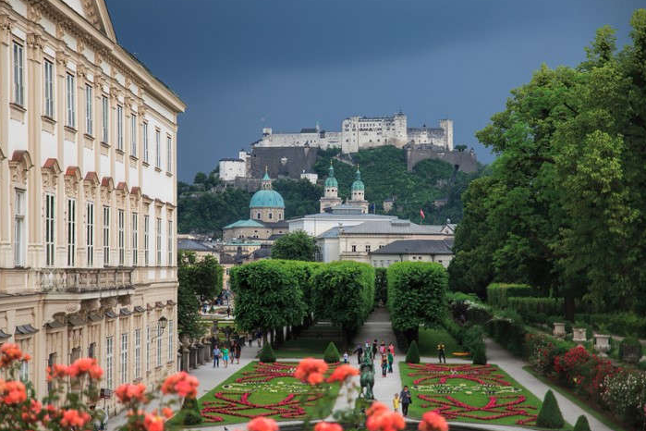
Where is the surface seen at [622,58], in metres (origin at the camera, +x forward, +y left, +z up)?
(44.28, -11.94, 6.24)

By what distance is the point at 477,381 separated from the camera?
159 ft

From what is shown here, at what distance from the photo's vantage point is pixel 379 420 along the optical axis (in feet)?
31.9

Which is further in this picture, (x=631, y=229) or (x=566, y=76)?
(x=566, y=76)

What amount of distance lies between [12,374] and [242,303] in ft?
185

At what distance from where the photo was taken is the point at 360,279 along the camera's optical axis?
69.2 meters

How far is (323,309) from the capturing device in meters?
69.9

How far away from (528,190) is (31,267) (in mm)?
35196

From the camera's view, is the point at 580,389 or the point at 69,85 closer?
the point at 69,85

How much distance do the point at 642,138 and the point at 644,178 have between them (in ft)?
6.55

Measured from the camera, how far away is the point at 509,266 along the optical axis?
5993 centimetres

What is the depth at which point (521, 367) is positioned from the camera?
55.3 m

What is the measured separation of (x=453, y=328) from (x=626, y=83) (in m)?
36.1

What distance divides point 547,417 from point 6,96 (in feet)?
61.7

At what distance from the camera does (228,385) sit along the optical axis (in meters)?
47.9

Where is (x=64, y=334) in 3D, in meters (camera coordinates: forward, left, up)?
(29.12, 6.80, -3.12)

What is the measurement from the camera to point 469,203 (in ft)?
261

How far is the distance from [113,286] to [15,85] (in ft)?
28.1

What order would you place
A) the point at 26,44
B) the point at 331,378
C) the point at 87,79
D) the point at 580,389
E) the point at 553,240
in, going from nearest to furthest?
the point at 331,378 → the point at 26,44 → the point at 87,79 → the point at 580,389 → the point at 553,240

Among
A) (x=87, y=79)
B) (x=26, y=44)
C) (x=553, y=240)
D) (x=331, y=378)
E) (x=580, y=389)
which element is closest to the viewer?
(x=331, y=378)

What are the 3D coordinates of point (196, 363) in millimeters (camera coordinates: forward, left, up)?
(58084, 6631, -7769)

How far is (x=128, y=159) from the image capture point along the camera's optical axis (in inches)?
1479

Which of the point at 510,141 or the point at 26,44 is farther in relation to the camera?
the point at 510,141
